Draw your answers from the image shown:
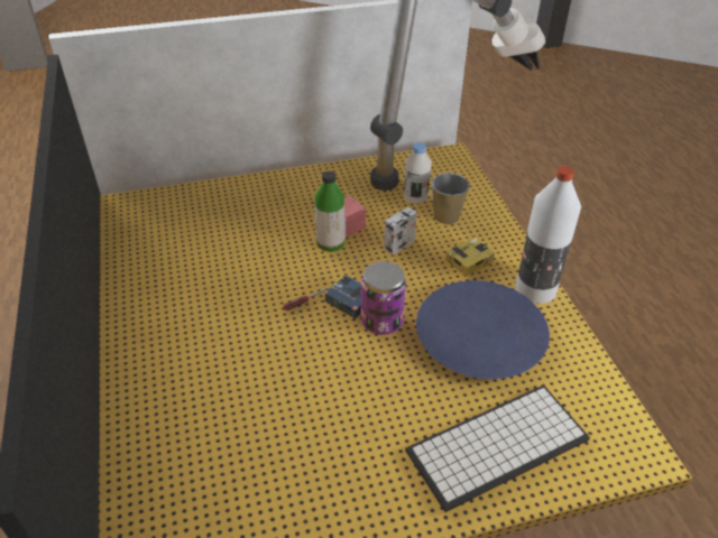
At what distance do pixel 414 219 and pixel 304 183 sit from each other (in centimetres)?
35.8

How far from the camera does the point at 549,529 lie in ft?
5.960

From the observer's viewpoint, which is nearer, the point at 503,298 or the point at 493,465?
the point at 493,465

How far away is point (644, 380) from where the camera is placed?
85.59 inches

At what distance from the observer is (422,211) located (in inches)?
67.41

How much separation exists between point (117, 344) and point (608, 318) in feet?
5.388

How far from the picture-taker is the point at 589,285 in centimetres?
248.2

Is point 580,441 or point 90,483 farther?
point 580,441

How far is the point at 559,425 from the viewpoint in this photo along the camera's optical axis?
1.242 m

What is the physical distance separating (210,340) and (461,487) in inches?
22.55

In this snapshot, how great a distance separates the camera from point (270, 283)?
1.525 meters

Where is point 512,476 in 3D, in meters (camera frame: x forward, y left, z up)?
(1.173, -0.257, -0.349)

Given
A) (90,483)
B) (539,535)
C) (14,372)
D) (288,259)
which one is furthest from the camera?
(539,535)

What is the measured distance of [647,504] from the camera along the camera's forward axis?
186.9cm

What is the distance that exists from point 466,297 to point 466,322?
67 mm

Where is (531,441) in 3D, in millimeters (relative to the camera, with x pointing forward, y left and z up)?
(1218, -300, -300)

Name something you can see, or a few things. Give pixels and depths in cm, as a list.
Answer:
- box [346,296]: 145.7 cm
- bottle [549,238]: 136.4 cm
- keyboard [495,446]: 120.9 cm

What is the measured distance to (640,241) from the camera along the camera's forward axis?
265.8 cm
